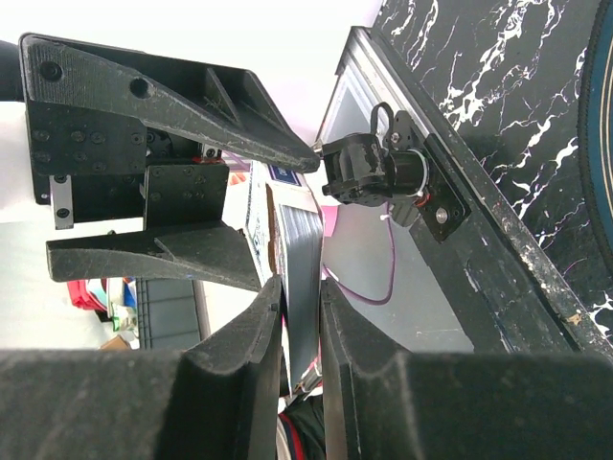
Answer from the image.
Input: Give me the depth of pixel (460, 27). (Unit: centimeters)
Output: 44.2 cm
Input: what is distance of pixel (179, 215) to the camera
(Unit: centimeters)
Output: 21.8 cm
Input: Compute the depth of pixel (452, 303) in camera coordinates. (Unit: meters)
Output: 0.495 m
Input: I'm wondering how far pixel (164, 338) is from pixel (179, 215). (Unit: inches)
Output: 81.4 in
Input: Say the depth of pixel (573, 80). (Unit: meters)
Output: 0.328 m
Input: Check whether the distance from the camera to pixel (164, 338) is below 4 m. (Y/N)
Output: Y
